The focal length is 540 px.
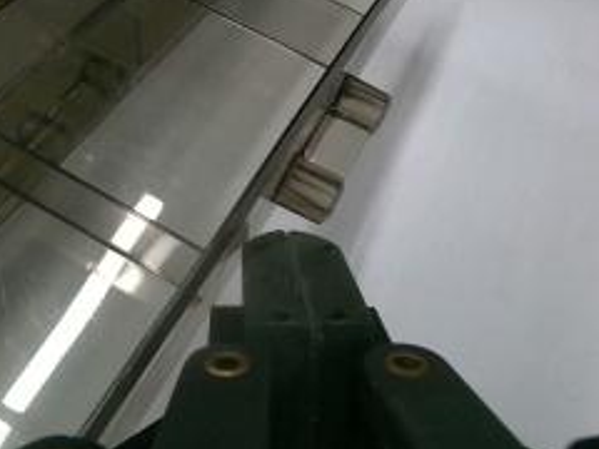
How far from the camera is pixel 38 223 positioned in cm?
13.9

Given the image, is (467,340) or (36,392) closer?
(36,392)

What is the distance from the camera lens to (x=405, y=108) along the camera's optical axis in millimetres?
188

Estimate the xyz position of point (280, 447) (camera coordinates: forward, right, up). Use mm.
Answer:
(78, -3, -33)

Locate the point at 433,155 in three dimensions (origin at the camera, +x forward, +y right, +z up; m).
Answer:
(0.179, 0.042, 0.022)

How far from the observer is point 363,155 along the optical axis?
173 mm

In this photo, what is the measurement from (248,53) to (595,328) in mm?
135

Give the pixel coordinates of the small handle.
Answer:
(333, 150)

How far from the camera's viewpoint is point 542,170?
0.608 ft

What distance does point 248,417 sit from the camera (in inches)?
2.39

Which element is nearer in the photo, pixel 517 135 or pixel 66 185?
pixel 66 185

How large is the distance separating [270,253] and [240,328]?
0.066ft

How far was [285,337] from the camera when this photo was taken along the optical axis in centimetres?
7.7

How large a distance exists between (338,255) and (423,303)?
0.060 meters

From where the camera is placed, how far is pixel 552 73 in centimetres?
21.3

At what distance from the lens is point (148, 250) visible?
0.140 m

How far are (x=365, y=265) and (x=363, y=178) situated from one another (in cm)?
3.0

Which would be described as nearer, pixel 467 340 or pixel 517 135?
pixel 467 340
